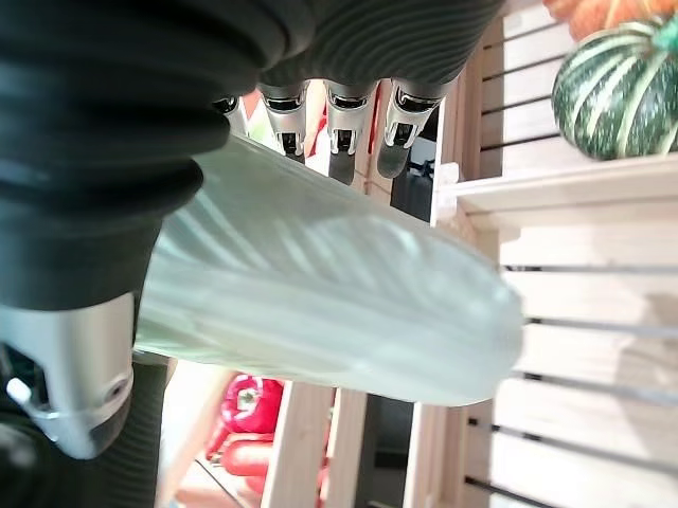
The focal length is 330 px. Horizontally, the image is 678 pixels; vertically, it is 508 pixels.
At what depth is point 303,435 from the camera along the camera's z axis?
1.180 feet

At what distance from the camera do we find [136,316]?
7.2 cm

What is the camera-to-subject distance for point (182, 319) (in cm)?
9.2

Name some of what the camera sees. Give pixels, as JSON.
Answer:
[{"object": "striped green squash", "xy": [614, 86]}, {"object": "cabbage", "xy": [319, 297]}]

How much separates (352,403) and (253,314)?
35.4 cm

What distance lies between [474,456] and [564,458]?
11.0 centimetres

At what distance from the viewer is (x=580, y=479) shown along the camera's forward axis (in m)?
0.417

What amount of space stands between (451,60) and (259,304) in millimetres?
81

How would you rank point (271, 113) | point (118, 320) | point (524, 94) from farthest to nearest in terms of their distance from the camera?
point (524, 94) → point (271, 113) → point (118, 320)

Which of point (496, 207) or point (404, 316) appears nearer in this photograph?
point (404, 316)

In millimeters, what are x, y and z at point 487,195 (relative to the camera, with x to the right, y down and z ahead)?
(216, -96, 446)

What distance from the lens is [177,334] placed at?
0.310 ft

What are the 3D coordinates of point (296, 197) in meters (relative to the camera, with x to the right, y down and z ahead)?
(-0.008, -0.021, 0.097)

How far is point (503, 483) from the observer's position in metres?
0.459

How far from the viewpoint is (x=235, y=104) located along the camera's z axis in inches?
3.61

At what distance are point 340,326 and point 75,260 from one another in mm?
70

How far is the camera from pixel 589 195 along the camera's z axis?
40.7cm
